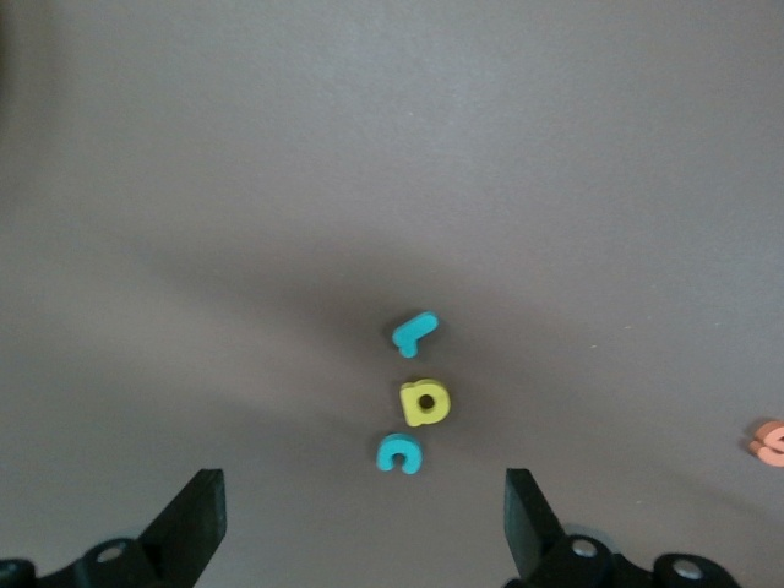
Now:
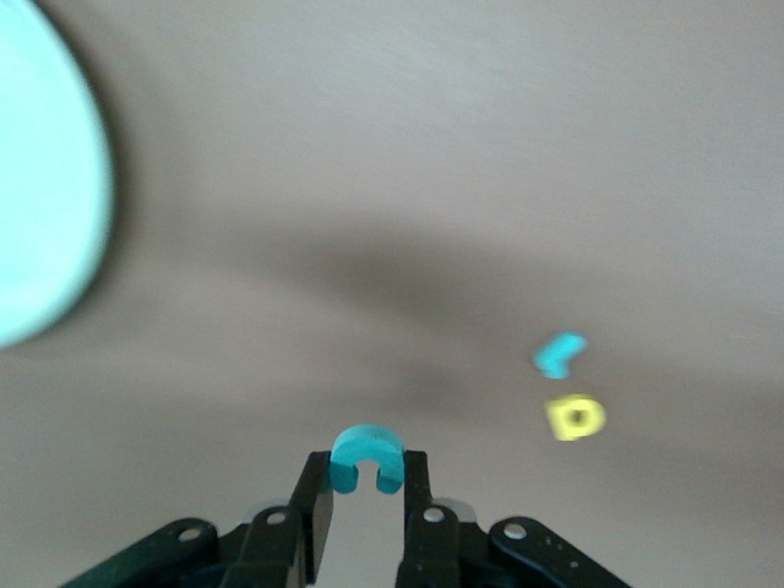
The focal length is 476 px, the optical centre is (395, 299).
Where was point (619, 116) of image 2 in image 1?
[497, 104]
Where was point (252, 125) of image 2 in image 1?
[136, 41]
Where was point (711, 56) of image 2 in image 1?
[588, 64]
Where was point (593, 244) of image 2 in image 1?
[460, 227]
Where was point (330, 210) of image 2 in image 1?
[203, 143]
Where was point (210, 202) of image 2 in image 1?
[80, 111]
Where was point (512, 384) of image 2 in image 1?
[365, 358]
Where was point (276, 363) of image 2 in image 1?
[126, 293]
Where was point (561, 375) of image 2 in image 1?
[412, 355]
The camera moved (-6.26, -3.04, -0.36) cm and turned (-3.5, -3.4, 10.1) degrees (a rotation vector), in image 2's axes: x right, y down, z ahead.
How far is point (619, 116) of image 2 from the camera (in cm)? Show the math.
Match in image 1: (497, 104)
Lens distortion: small
Without the rotation = (497, 104) rotated by (3.5, 3.4, -10.1) degrees = (490, 48)
Disparity in x = 490 - 619 = -129 px
Pixels from centre = 490 - 395 = 95 px
Depth = (focal length · move right - pixels from centre · move ahead) / disparity = (476 · (-6.26) - 95 · (-0.36)) / (-129) = (-2979.76 - (-34.2)) / (-129) = -2945.56 / (-129) = 22.8 cm
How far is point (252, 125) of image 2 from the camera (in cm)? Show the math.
Match in image 1: (136, 41)
Lens distortion: small
Without the rotation = (136, 41) rotated by (3.5, 3.4, -10.1) degrees = (121, 59)
Disparity in x = 121 - 252 = -131 px
Pixels from centre = 121 - 395 = -274 px
Depth = (focal length · move right - pixels from centre · move ahead) / disparity = (476 · (-6.26) - (-274) · (-0.36)) / (-131) = (-2979.76 - 98.64) / (-131) = -3078.4 / (-131) = 23.5 cm
